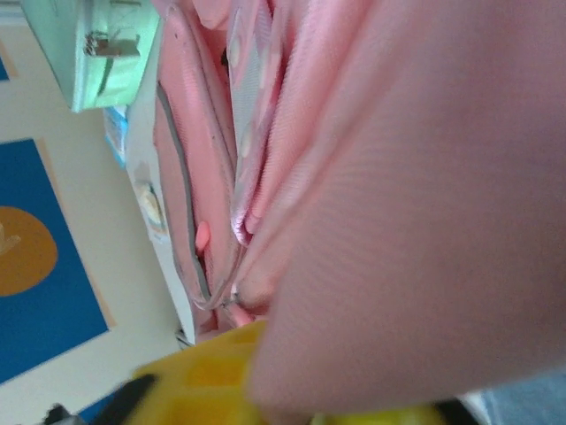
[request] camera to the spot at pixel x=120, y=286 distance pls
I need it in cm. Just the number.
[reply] 73.9
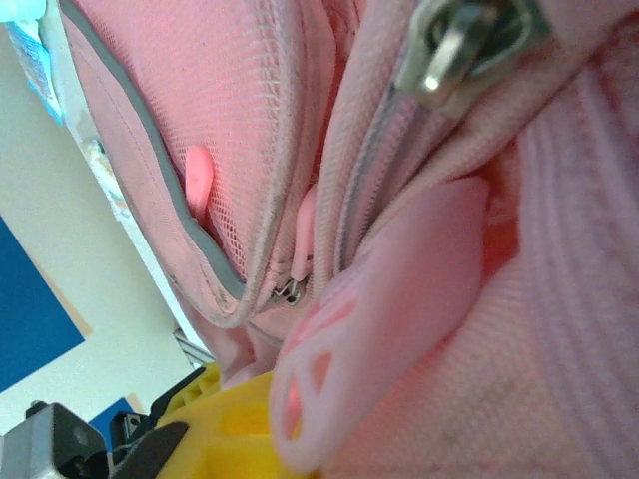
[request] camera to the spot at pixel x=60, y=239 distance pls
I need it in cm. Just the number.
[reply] 61.1
